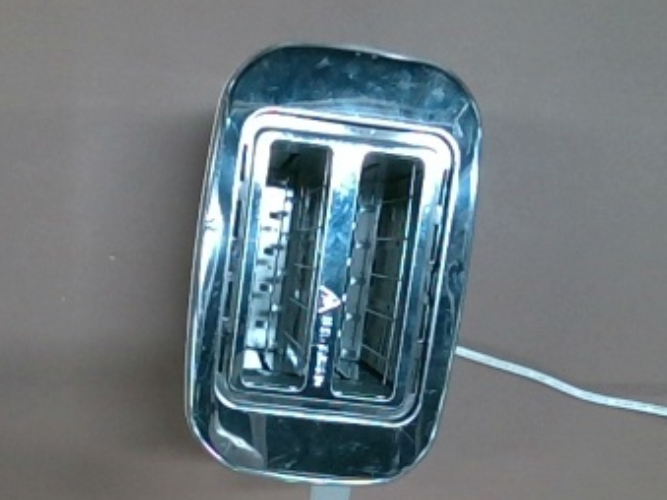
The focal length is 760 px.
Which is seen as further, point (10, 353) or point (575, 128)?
point (575, 128)

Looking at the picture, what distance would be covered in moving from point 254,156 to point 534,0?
32.3cm

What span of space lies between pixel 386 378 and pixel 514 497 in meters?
0.249

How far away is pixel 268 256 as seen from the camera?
1.799 ft

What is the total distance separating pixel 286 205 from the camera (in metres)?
0.558

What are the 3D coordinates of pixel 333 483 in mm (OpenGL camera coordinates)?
(0, -136, -435)

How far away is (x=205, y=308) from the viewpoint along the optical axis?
42.4cm

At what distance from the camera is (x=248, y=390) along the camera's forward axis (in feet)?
1.403

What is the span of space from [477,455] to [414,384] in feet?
0.728

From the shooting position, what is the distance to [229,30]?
60.5 centimetres

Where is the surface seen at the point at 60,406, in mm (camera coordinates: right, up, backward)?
(-220, -125, -584)

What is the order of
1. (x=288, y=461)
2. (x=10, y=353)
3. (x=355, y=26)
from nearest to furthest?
(x=288, y=461) → (x=10, y=353) → (x=355, y=26)

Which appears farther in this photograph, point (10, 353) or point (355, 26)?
point (355, 26)

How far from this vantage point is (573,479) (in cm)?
64.9

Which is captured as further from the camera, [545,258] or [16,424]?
[545,258]

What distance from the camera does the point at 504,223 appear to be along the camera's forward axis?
0.639 metres

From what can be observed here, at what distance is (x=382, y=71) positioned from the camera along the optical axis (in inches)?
17.28

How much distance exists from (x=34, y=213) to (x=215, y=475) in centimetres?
25.6

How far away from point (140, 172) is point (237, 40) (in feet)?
0.413

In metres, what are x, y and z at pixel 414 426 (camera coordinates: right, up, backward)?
(0.046, -0.102, -0.441)

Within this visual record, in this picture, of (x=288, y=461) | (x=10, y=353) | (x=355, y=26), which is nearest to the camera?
(x=288, y=461)

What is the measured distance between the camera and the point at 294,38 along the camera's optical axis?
0.612m

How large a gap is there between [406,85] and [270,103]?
7.6 centimetres
